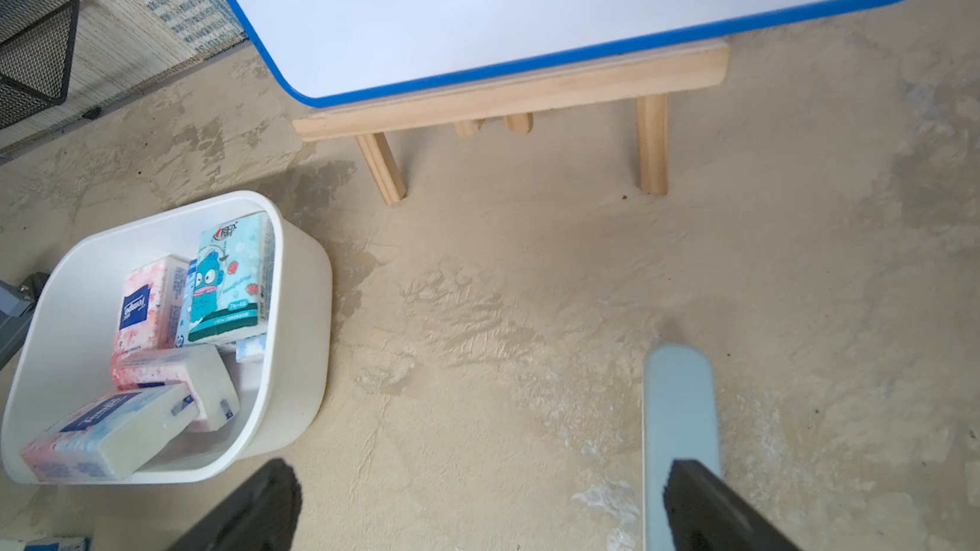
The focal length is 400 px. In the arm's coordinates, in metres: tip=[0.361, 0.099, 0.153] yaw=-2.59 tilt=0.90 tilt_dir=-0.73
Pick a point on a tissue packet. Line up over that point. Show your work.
Tissue packet: at (237, 246)
Spot straight below the gripper: (566, 456)
Offset right in the picture ~ -0.199 m
Offset up in the picture ~ 0.115 m
Picture right, in the arm's axes = (cos(yaw), sin(yaw)) = (cos(-2.59), sin(-2.59)) = (-0.852, -0.524)
Picture up, in the arm's axes = (-sin(yaw), cos(yaw)) = (0.524, -0.852)
Move = offset right * picture right + offset up * picture up = -0.199 * (-0.852, -0.524) + 0.115 * (0.524, -0.852) = (0.230, 0.006) m
Target = tip + move = (0.361, 0.099) + (0.230, 0.006) = (0.591, 0.105) m
Length of the move = sqrt(0.230**2 + 0.006**2) = 0.230 m
Lined up already (within 0.02 m)? 0.230 >= 0.02, so no
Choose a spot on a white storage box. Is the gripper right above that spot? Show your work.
White storage box: at (60, 379)
Spot straight below the gripper: (566, 456)
Offset right in the picture ~ -0.377 m
Offset up in the picture ~ 0.043 m
Picture right, in the arm's axes = (cos(yaw), sin(yaw)) = (cos(-2.59), sin(-2.59)) = (-0.852, -0.524)
Picture up, in the arm's axes = (-sin(yaw), cos(yaw)) = (0.524, -0.852)
Move = offset right * picture right + offset up * picture up = -0.377 * (-0.852, -0.524) + 0.043 * (0.524, -0.852) = (0.344, 0.161) m
Target = tip + move = (0.361, 0.099) + (0.344, 0.161) = (0.705, 0.260) m
Length of the move = sqrt(0.344**2 + 0.161**2) = 0.380 m
Lined up (within 0.02 m)? 0.380 >= 0.02, so no
